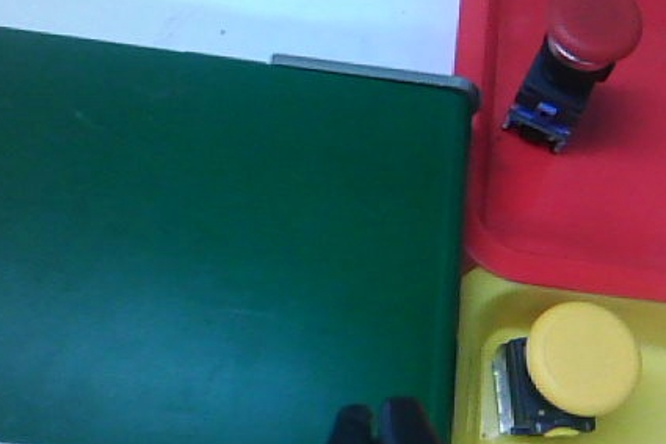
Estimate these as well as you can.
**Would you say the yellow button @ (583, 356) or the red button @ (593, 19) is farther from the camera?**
The farther one is the red button.

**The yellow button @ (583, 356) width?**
That'd be about 3.7 cm.

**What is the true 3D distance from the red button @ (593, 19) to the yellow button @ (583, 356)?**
It's about 13.6 cm.

